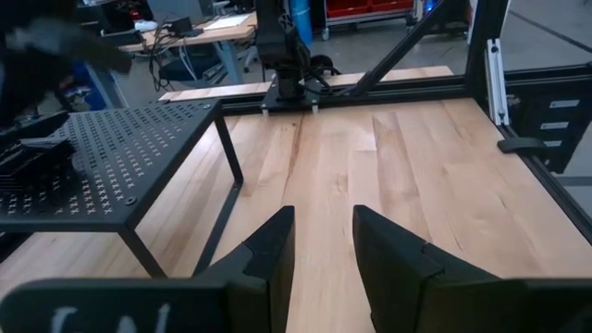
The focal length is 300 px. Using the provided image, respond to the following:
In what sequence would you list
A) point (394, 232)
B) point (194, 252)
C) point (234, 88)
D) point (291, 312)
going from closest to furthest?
1. point (394, 232)
2. point (291, 312)
3. point (194, 252)
4. point (234, 88)

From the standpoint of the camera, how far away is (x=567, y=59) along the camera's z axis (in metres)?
2.667

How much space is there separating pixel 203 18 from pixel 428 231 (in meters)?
2.247

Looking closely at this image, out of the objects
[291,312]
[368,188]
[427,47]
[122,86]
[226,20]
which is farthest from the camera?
[427,47]

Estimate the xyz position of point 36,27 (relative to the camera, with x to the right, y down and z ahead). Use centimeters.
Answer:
(-18.2, -9.9, 20.7)

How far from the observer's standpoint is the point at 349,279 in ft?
1.029

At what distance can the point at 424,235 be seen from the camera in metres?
0.344

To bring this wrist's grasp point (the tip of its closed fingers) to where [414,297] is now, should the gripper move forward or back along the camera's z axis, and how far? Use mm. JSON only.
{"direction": "back", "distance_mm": 48}

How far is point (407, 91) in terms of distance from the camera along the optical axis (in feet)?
2.034

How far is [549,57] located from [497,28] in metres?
3.101

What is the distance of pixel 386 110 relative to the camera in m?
0.600

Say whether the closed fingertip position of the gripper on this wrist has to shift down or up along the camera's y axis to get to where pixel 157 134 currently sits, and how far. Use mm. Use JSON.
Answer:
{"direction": "up", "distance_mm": 59}

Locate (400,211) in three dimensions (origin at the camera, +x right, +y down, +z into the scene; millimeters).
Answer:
(129, 53, 380)

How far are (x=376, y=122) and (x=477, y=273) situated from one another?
20.75 inches

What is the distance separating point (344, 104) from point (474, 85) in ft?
0.822

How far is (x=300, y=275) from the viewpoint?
0.326 metres

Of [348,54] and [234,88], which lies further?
[348,54]

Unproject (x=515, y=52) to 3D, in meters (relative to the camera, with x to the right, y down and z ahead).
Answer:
(2.182, -1.177, 2.972)

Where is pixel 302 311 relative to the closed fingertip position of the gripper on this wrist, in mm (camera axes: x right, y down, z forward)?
(-6, 120, 184)

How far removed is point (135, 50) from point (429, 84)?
196.0 centimetres

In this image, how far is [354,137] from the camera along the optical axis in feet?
1.748

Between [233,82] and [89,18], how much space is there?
1152mm

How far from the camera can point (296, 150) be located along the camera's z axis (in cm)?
52.6

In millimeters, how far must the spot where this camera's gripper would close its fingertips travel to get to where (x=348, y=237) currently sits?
261

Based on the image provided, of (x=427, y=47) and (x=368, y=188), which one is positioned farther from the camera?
(x=427, y=47)

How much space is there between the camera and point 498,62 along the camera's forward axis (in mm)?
517

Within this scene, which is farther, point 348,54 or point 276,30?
point 348,54
